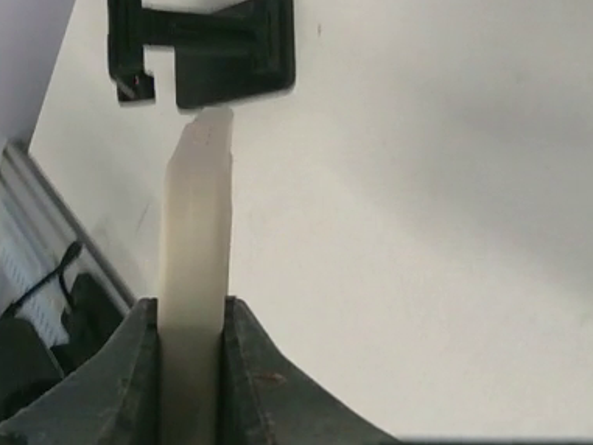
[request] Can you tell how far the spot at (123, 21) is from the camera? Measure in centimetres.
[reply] 39.0 cm
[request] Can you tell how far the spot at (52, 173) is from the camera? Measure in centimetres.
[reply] 65.7 cm
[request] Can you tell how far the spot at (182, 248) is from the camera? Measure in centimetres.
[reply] 11.4 cm
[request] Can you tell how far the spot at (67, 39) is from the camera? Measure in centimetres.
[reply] 63.0 cm
